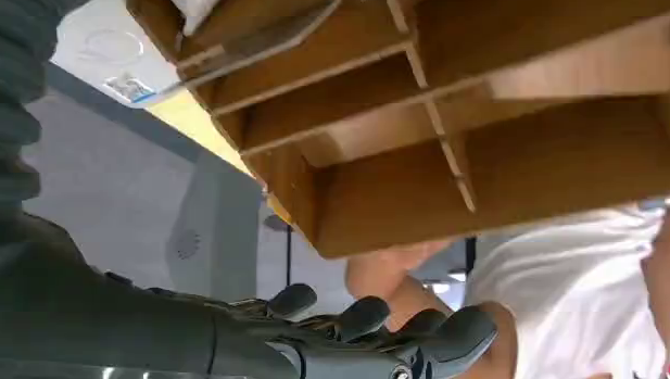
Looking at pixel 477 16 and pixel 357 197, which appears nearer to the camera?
pixel 477 16

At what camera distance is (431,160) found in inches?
11.22

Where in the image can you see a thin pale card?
[244,50]

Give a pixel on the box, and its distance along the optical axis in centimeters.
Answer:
[543, 153], 25.4 centimeters

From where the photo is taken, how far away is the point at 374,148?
0.985 feet

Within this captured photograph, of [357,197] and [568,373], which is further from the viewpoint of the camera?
[568,373]

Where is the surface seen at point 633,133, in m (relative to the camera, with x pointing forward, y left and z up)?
(0.236, -0.154, 0.029)

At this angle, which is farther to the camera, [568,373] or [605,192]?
[568,373]

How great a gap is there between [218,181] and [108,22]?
118.2 cm

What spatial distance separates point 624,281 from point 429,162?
74.1 centimetres

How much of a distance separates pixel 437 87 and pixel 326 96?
0.057 meters

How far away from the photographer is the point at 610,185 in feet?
0.754

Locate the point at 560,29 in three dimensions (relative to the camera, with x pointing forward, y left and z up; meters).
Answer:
(0.188, -0.091, 0.064)

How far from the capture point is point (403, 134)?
288mm

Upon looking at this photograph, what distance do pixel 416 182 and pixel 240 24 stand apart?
136mm

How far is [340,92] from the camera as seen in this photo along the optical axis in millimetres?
232

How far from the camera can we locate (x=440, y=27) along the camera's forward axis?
218 mm

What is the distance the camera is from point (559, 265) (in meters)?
0.826

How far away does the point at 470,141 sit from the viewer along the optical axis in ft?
0.911
